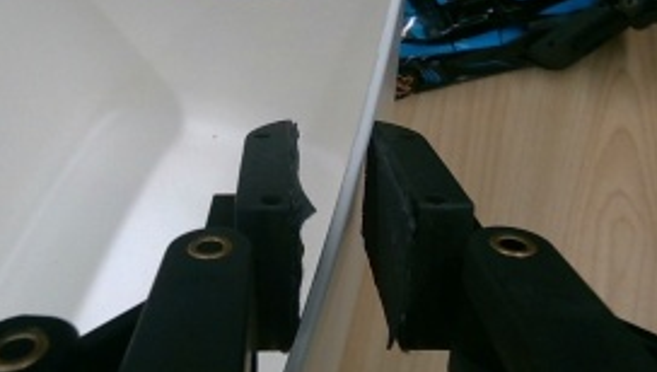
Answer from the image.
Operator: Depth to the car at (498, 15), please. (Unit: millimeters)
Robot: The depth is 271 mm.
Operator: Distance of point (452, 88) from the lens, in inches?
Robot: About 11 in from the camera.
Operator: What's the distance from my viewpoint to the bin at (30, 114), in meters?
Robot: Roughly 0.24 m from the viewpoint.
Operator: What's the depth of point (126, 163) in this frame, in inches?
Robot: Looks like 10 in.
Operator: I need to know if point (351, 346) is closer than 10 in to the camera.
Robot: Yes
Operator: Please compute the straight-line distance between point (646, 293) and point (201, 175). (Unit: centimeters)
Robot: That's roughly 20 cm.
